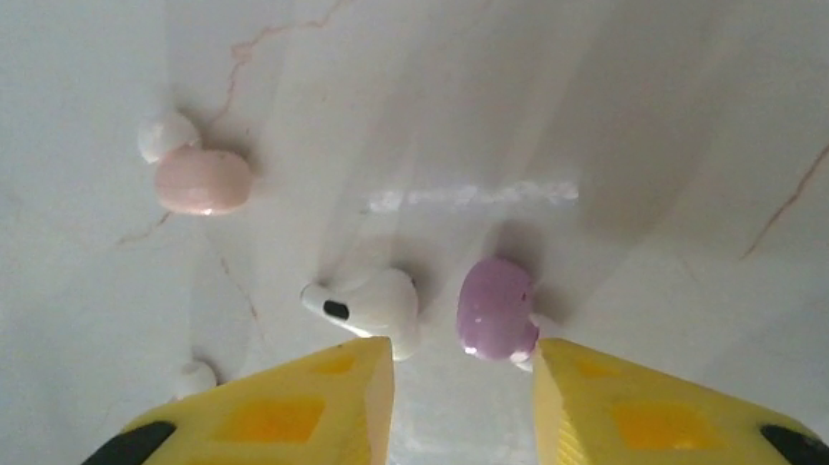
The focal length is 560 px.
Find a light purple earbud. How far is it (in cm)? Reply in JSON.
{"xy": [494, 326], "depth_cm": 11.0}
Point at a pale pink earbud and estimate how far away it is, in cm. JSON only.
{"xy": [198, 180], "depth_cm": 11.8}
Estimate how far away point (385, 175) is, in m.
0.12
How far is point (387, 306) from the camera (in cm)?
11.9
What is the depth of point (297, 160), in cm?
12.2
